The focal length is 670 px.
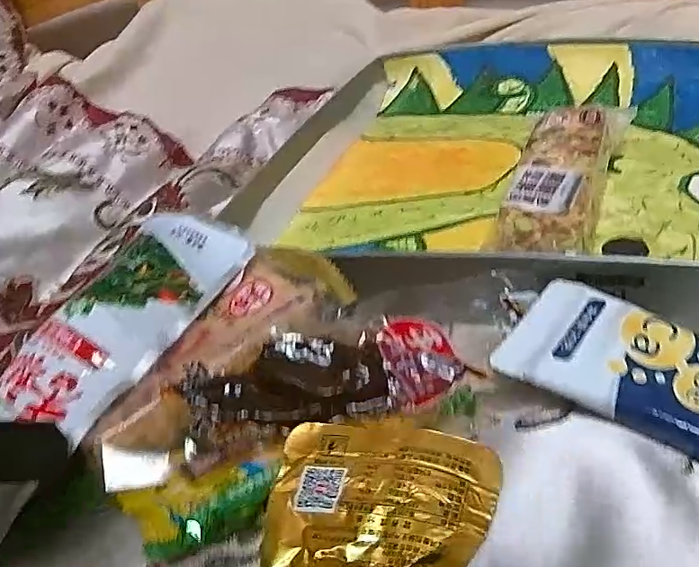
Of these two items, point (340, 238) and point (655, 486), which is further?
point (340, 238)

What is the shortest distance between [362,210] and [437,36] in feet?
0.648

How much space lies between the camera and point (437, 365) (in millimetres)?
196

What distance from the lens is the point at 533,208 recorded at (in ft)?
0.824

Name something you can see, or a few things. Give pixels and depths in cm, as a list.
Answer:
- cereal bar [552, 190]: 25.7 cm
- seaweed pouch [104, 342]: 22.1 cm
- gold foil packet [374, 530]: 12.8 cm
- bedspread [625, 530]: 14.8 cm

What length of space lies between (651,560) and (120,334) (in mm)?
181

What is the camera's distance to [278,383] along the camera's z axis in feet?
0.642

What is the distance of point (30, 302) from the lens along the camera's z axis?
0.348m

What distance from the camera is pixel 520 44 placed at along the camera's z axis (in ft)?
1.391

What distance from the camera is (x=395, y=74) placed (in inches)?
18.16

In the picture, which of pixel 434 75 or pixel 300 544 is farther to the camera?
pixel 434 75

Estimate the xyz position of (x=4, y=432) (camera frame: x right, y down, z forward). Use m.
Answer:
(-0.091, 0.035, 0.158)

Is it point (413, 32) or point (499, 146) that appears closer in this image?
point (499, 146)

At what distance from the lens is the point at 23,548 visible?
7.05 inches

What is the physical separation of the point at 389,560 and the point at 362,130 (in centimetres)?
34.8

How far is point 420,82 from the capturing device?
17.81 inches

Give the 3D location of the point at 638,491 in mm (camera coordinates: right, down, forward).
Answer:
(74, 50, 155)

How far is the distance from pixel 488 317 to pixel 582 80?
0.842 ft
